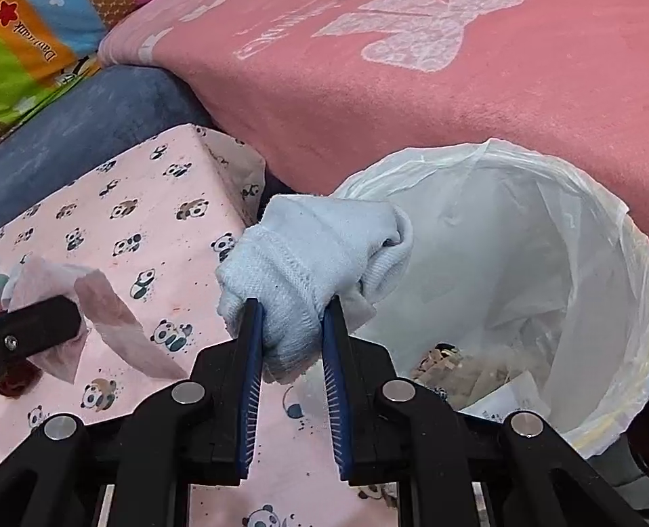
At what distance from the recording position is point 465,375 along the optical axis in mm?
411

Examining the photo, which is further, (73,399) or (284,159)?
(284,159)

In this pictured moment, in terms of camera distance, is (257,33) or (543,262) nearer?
(543,262)

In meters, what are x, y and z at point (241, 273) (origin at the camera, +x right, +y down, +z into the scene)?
(-0.024, 0.003, 0.121)

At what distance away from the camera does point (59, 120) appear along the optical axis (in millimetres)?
793

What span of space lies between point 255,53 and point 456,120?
321mm

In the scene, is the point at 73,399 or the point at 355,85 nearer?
the point at 73,399

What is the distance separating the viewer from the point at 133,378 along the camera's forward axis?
0.937 feet

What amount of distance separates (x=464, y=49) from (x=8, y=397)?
570mm

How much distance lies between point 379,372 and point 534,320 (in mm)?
375

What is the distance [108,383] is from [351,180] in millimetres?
249

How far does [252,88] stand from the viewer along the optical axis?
1.754 ft

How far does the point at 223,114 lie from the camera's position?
677 millimetres

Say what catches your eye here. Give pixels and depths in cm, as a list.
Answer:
- white trash bag [582, 227]: 28.0 cm
- light-blue sock [310, 267]: 11.7 cm

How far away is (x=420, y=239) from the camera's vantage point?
14.72 inches

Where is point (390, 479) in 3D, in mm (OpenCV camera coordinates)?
(13, 42, 72)

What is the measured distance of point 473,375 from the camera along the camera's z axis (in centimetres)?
40.9

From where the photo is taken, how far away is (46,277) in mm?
150
